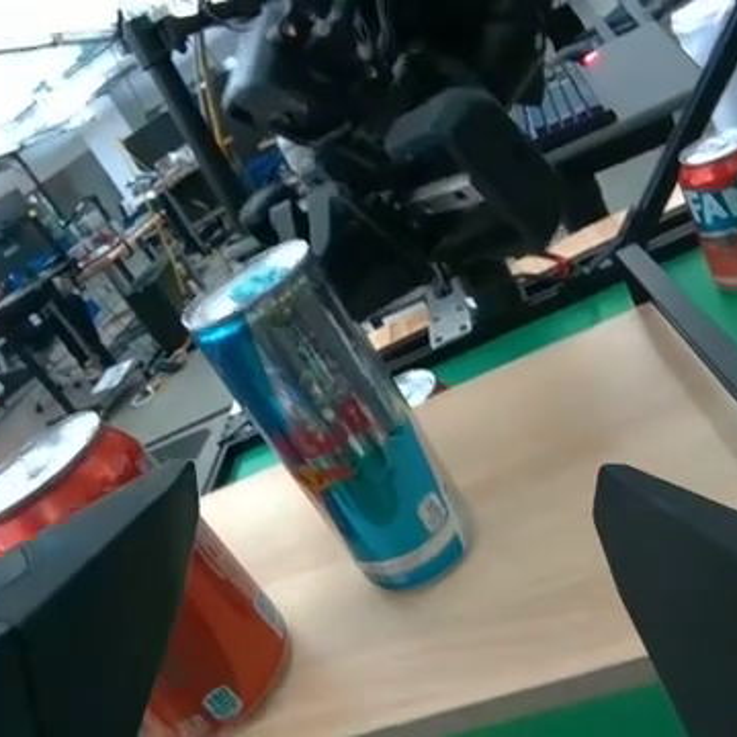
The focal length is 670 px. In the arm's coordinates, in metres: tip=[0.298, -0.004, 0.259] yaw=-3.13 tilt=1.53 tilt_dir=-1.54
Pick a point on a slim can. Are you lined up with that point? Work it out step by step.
Slim can: at (332, 432)
Going straight down, the gripper lands: below the image
Gap right in the image ≈ -0.034 m
Gap up in the image ≈ 0.110 m
Image right, in the arm's axes = (cos(yaw), sin(yaw)) = (cos(-3.13), sin(-3.13)) = (-1.000, -0.012)
Image up, in the arm's axes = (-sin(yaw), cos(yaw)) = (0.012, -1.000)
Move = gap right · image right + gap up · image up = -0.034 · (-1.000, -0.012) + 0.110 · (0.012, -1.000) = (0.035, -0.110) m
Goal = tip + move = (0.298, -0.004) + (0.035, -0.110) = (0.333, -0.114) m
Distance to move = √(0.035² + (-0.110)²) = 0.115 m
Lined up (within 0.02 m)? 0.115 ≥ 0.02, so no
